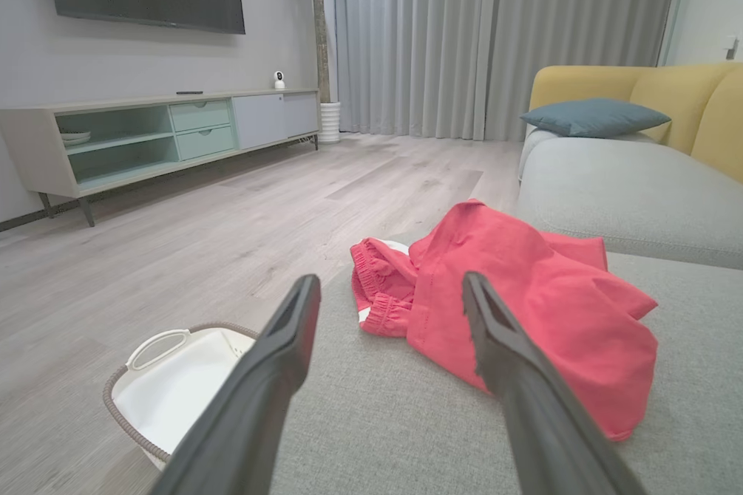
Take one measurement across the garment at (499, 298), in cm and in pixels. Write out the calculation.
Physical size ≈ 28.3 cm
Edge pixels: (358, 243), (656, 359)
Size in pixels = √((656 − 358)² + (359 − 243)²) = 320 px
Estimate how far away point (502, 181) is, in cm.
221.7
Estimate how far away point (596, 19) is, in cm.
299.2
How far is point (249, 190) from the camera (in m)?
2.066
